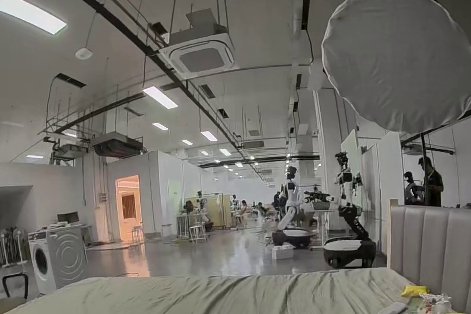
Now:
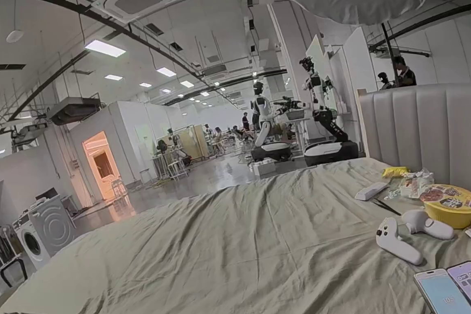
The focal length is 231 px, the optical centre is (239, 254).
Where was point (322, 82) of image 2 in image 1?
[353, 178]
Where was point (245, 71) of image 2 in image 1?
[280, 151]
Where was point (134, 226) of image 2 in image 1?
[149, 291]
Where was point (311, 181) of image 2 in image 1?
[332, 289]
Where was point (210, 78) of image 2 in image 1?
[247, 151]
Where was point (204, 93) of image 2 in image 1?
[238, 163]
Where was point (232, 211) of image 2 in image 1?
[251, 308]
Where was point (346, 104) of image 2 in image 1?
[371, 202]
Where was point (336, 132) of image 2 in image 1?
[358, 229]
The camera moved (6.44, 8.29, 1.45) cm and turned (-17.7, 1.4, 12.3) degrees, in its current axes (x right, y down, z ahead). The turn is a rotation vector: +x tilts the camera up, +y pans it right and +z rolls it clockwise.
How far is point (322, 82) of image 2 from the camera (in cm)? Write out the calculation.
Same point in image 1: (353, 178)
Lens distortion: too large to triangulate
Estimated depth: about 213.8 cm
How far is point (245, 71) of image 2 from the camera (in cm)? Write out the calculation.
Same point in image 1: (280, 151)
Lens distortion: too large to triangulate
Estimated depth: about 599.6 cm
